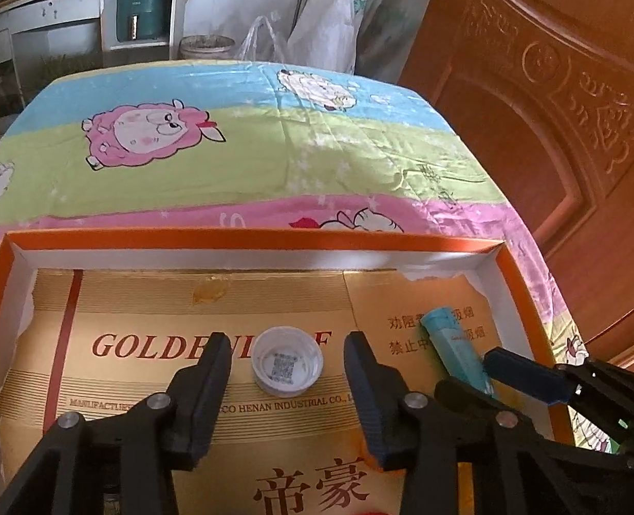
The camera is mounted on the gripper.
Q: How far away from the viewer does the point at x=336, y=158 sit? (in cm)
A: The camera is 24.7 centimeters from the point at x=336, y=158.
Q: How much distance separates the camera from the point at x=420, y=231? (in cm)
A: Looks like 22.2 centimeters.
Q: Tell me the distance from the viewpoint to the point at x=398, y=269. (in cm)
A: Looks like 18.7 centimeters.
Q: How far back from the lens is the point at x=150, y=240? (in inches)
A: Around 5.1 inches.
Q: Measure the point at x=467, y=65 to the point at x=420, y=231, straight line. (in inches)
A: Just about 24.4 inches.
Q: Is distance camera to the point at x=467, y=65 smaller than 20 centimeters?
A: No.
